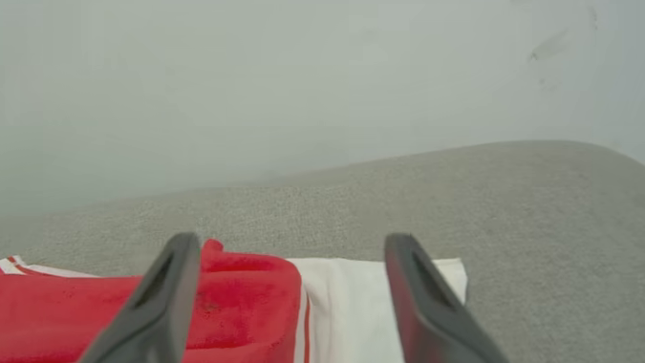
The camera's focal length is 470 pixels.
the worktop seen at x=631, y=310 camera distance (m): 0.24
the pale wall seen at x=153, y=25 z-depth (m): 0.51
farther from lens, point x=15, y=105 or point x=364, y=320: point x=15, y=105
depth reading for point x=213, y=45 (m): 0.53
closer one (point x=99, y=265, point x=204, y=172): point x=99, y=265
